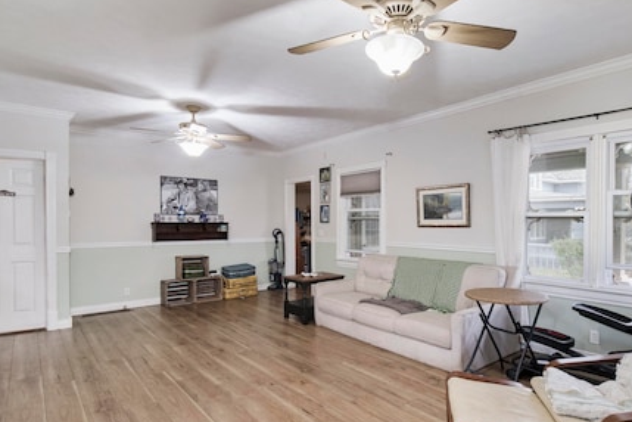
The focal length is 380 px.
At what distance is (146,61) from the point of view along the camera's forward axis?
338 centimetres

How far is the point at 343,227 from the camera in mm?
6181

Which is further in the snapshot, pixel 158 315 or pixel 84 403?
pixel 158 315

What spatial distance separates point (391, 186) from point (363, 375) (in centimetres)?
273

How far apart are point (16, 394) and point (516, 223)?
14.6 ft

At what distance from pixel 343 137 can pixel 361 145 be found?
1.31 ft

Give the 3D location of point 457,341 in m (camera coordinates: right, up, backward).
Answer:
(1.21, -1.11, -3.09)

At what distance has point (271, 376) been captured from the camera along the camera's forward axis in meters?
3.22

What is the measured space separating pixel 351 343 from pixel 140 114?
3.68m

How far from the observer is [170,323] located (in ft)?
16.7

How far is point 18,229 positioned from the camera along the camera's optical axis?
4.90 metres

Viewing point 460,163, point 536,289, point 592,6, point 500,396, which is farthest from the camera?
point 460,163

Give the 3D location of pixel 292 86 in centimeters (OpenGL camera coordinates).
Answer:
(-21, 120, -390)

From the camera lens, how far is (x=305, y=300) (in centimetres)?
515

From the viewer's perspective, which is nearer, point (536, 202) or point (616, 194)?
point (616, 194)

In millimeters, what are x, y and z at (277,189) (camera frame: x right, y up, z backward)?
(-695, 387, -7598)

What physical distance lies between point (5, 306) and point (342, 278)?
13.1 ft

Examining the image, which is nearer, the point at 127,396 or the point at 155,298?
the point at 127,396

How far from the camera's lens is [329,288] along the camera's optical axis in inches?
189

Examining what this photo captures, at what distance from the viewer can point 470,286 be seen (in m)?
3.64

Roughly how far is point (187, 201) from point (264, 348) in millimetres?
3522

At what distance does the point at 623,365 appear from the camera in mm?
1981

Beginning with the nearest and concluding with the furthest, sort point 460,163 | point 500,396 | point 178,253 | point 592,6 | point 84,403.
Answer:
1. point 500,396
2. point 592,6
3. point 84,403
4. point 460,163
5. point 178,253
